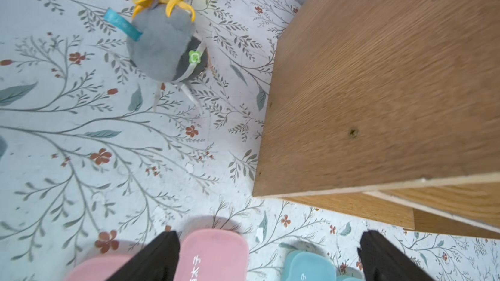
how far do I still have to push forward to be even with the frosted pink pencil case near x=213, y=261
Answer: 6.2 cm
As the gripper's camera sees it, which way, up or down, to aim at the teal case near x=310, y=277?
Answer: down
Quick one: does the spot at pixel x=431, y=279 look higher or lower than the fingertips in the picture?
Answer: lower
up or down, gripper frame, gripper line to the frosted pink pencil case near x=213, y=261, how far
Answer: 11.6 cm down
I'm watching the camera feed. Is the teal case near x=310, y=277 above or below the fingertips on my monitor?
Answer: below
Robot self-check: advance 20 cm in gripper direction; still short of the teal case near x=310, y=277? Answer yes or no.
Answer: no
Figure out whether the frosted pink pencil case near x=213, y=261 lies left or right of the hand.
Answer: left
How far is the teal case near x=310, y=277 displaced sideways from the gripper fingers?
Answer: 4.3 cm right
